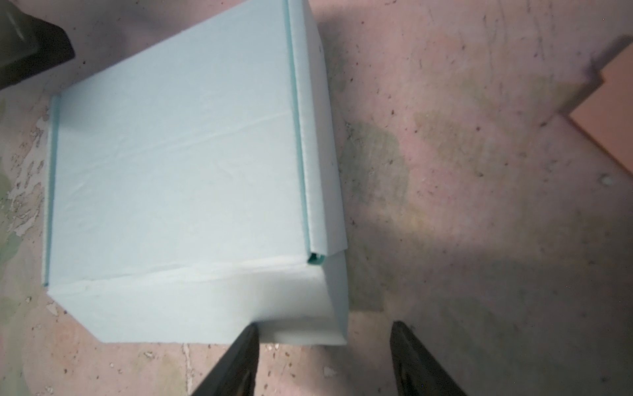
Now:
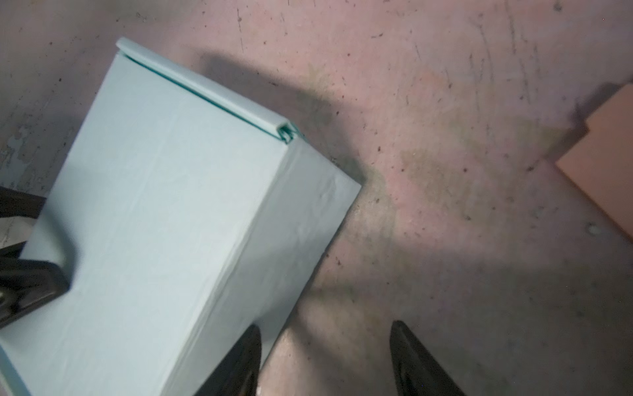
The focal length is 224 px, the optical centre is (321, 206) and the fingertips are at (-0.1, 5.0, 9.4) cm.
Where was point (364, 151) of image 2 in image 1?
[378, 115]
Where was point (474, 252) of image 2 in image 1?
[486, 207]
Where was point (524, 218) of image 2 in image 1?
[536, 172]
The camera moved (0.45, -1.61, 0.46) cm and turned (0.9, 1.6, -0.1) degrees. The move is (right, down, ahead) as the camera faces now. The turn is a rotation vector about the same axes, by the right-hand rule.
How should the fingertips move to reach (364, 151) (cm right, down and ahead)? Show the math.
In image 1: (378, 115)
Lens distortion: small
With the camera's turn undone = (378, 115) rotated by (-0.9, -1.6, 0.1) degrees = (371, 120)
Shift in y = 120 - 151 = -31 px
Pixels from centre = 120 - 206 = -86 px
Depth = (focal length × move down - pixels from centre × move ahead) / shift = (224 × (-1.61) - (-86) × 0.46) / (-31) = (-360.64 - (-39.56)) / (-31) = -321.08 / (-31) = 10.4 cm
Right of the camera ≈ 2.0 cm
Down from the camera ≈ -2.4 cm
Offset = (right, down, depth) - fingertips = (2.0, -2.4, 10.4) - (-0.1, 5.0, 9.4) = (2.1, -7.4, 1.0) cm
Between the fingers? no
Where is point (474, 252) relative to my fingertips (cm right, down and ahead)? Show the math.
In image 1: (486, 207)
Lens distortion: small
With the camera's turn undone = (486, 207) rotated by (-0.9, -1.6, 0.1) degrees = (477, 211)
Shift in y = 211 - 252 = -41 px
Pixels from centre = 211 - 206 = 5 px
Depth = (focal length × move down - pixels from centre × move ahead) / shift = (224 × (-1.61) - 5 × 0.46) / (-41) = (-360.64 - 2.3) / (-41) = -362.94 / (-41) = 8.9 cm
Right of the camera = (x - centre x) × depth / focal length = (474 - 321) × 8.9 / 224 = 6.1 cm
Down from the camera = (y - centre y) × depth / focal length = (252 - 206) × 8.9 / 224 = 1.8 cm
Offset = (right, down, depth) - fingertips = (6.1, 1.8, 8.9) - (-0.1, 5.0, 9.4) = (6.2, -3.2, -0.5) cm
Between the fingers? no
